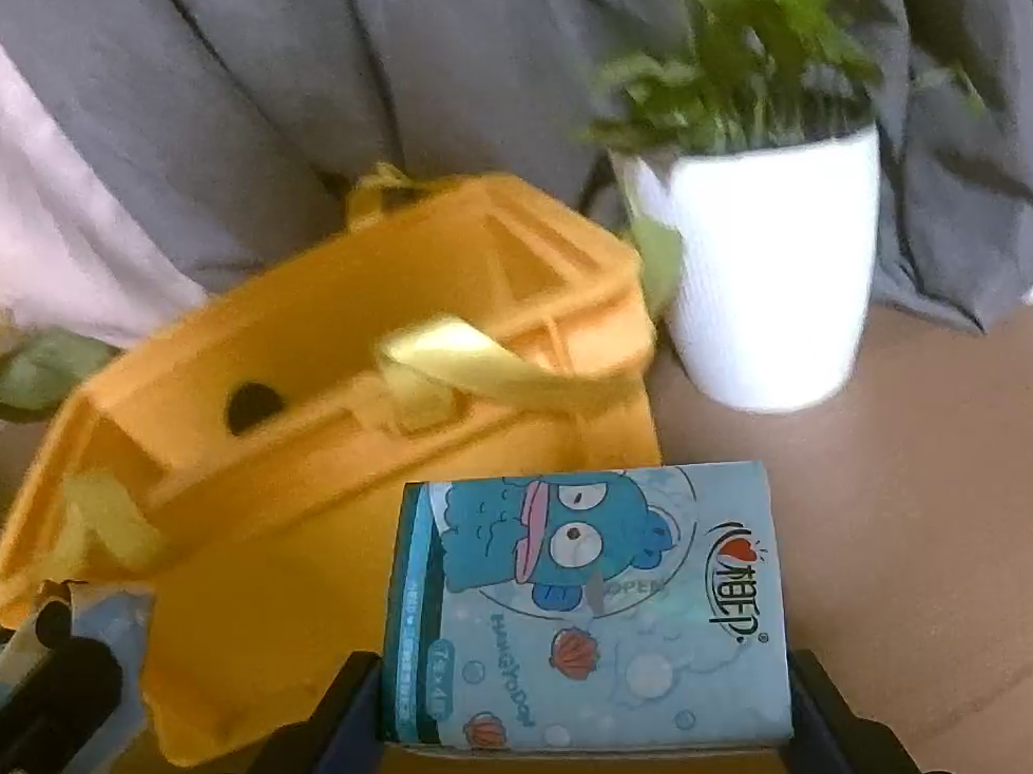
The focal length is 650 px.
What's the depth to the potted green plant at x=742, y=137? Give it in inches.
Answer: roughly 10.1 in
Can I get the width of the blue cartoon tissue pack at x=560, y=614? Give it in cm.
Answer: roughly 6.5 cm
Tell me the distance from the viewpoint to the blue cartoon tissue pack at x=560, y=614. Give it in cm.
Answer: roughly 10.2 cm
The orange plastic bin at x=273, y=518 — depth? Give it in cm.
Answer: roughly 20.5 cm
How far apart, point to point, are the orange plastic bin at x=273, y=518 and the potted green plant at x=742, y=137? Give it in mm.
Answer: roughly 249 mm
